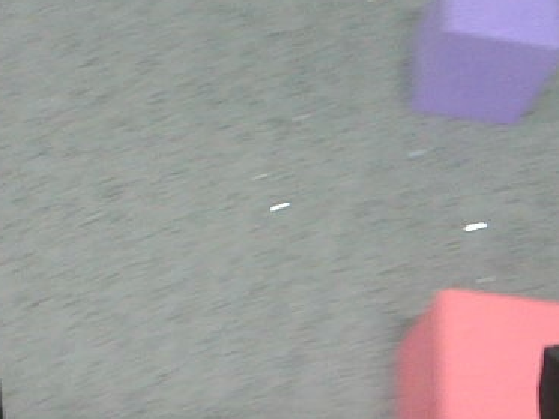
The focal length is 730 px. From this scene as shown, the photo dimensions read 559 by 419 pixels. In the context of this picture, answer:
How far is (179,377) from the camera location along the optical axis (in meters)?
0.314

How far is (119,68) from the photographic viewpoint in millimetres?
407

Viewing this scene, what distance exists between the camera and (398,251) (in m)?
0.364

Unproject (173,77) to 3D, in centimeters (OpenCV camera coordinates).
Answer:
(-5.9, -7.3, 40.9)

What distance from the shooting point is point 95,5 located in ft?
1.417

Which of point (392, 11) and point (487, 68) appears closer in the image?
point (487, 68)

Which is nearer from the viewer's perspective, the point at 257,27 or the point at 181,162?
the point at 181,162

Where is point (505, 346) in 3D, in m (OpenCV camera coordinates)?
(0.084, 0.051, 0.275)

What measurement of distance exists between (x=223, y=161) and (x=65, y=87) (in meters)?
0.095

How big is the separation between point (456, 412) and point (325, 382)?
7.6 cm

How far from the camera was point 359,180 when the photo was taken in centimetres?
38.6

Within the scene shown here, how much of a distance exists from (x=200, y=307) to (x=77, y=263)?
2.39 inches

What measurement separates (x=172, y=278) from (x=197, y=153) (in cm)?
7.5

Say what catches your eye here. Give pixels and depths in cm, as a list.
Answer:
- purple block [490, 36]: 37.0 cm
- pinkish-red block [480, 388]: 26.5 cm

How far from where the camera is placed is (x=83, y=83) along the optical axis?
39.9 centimetres

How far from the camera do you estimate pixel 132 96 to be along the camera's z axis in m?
0.398

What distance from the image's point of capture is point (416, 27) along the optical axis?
0.455m

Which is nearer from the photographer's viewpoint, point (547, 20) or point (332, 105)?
point (547, 20)
